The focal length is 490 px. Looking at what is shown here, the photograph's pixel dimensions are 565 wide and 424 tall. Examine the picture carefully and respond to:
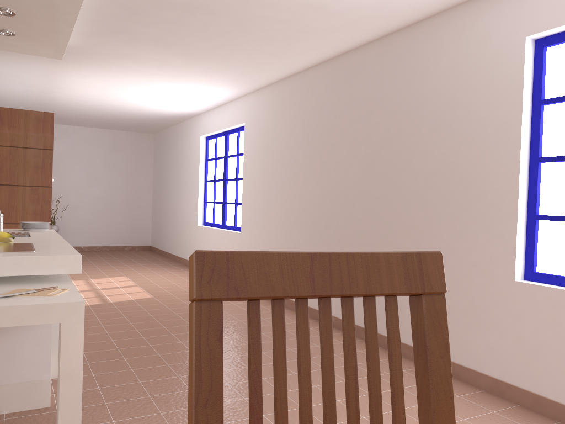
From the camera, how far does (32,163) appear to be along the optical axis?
519cm

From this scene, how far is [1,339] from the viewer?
8.07ft

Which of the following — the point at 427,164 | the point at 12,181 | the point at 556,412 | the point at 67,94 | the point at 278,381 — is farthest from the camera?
the point at 67,94

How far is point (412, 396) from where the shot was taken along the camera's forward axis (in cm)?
290

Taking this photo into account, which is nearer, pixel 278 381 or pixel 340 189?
pixel 278 381

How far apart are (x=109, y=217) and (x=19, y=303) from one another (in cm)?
836

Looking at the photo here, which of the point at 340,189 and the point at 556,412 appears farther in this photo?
the point at 340,189

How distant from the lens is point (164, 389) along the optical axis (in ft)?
9.42

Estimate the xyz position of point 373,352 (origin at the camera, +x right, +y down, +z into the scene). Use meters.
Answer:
(0.11, 0.18, 0.62)

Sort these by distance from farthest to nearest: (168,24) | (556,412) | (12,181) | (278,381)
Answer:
1. (12,181)
2. (168,24)
3. (556,412)
4. (278,381)

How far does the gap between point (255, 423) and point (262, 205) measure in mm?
5297

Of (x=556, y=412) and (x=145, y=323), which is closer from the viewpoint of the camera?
(x=556, y=412)

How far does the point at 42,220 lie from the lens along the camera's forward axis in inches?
207

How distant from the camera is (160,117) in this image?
836 centimetres

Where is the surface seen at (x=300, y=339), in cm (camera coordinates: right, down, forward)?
(2, 15, 59)

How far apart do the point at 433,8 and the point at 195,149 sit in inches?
209

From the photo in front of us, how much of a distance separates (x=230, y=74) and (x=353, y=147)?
1834mm

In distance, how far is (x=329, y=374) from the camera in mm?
592

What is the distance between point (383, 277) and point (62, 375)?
1997 millimetres

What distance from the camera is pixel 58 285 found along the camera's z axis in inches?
101

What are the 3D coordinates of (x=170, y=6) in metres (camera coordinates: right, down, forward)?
(-0.81, -1.47, 3.52)

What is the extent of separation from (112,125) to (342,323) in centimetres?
958

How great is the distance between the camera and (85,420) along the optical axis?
2.43 meters
